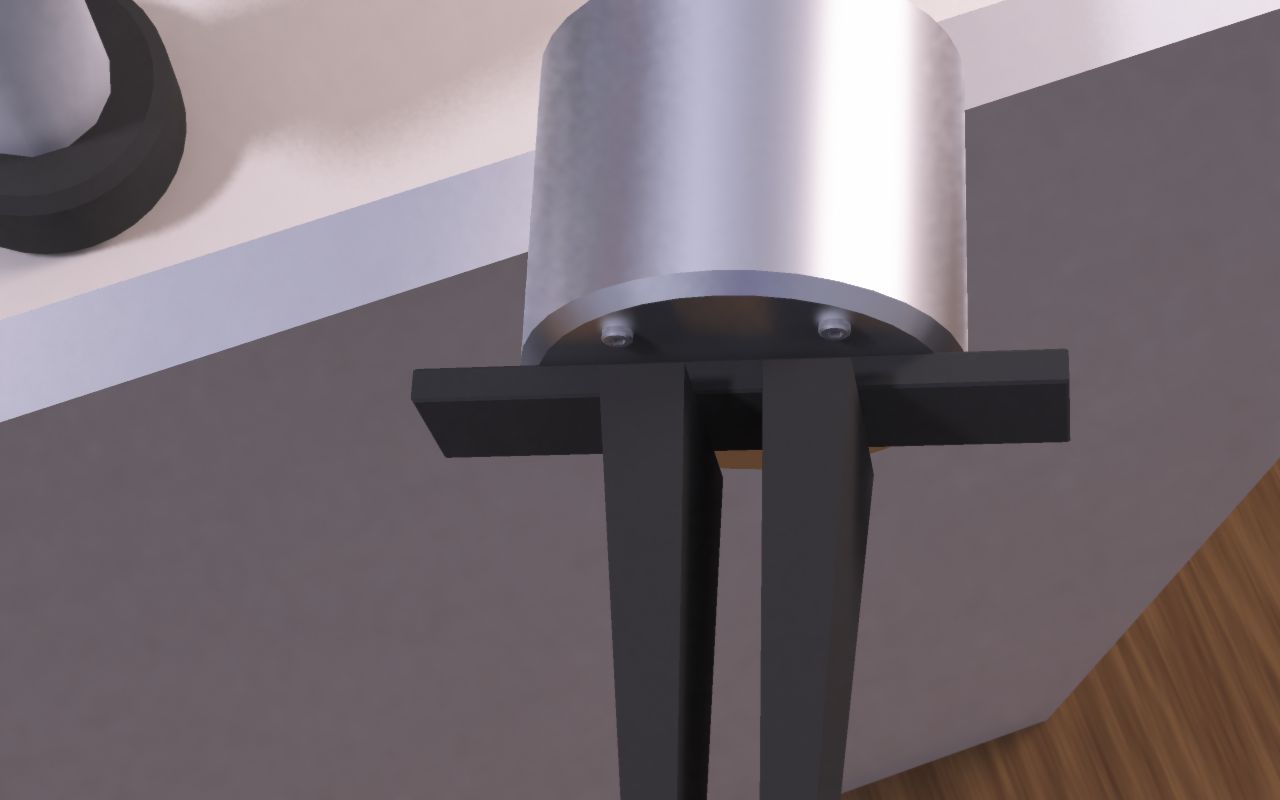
Operator: Does the camera see point 54,29 at a greater distance than point 613,377?
Robot: yes
Operator: Determine the additional camera distance of point 1180,657 over point 123,96. Answer in mm. Answer in a sentence.
Robot: The difference in camera distance, point 1180,657 minus point 123,96, is 771 millimetres.
Operator: Point 583,463 is how far from the camera? Answer in mm. Answer in a sentence.
Robot: The estimated depth of point 583,463 from the camera is 629 millimetres.
Operator: Estimate how far from the lens point 1109,46 is. Answer in mm. Answer in a sentence.
Robot: Along the camera's viewing axis, point 1109,46 is 500 millimetres out.
Operator: what is distance of point 39,94 to the camera
Answer in mm. Answer in a sentence.
Robot: Along the camera's viewing axis, point 39,94 is 628 millimetres out.
Operator: What's the spatial distance between point 583,463 and point 1180,657? Answer in mm. Answer in a sentence.
Robot: Going straight from point 583,463 to point 1180,657 covers 880 millimetres.
Operator: How far apart are point 613,377 and point 54,29 in real space, point to point? Answer in mm. Answer in a sentence.
Robot: Point 613,377 and point 54,29 are 279 millimetres apart.
